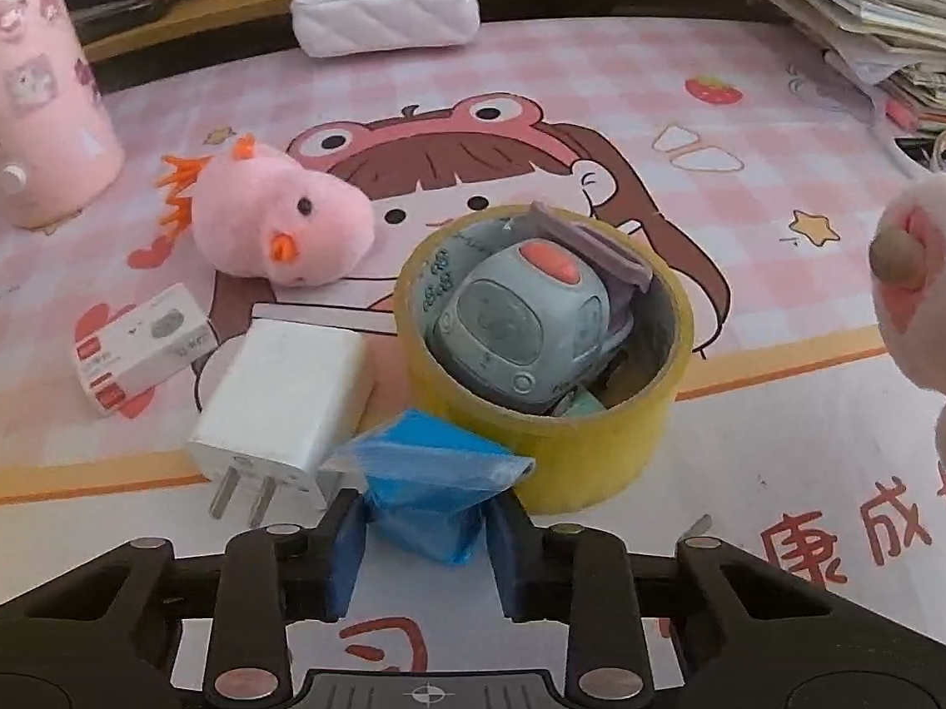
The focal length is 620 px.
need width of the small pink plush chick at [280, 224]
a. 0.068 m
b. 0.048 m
b. 0.048 m
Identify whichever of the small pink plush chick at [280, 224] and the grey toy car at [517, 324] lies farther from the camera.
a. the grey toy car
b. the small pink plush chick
b. the small pink plush chick
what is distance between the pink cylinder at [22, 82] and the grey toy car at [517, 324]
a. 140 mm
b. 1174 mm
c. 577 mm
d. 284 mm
d. 284 mm
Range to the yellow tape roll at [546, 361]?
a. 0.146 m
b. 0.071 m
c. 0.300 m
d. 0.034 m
a. 0.146 m
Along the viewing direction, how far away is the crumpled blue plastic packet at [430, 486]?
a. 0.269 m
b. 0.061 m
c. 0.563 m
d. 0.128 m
d. 0.128 m
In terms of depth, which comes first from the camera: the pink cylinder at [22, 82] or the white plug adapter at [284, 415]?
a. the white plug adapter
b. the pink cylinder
a. the white plug adapter
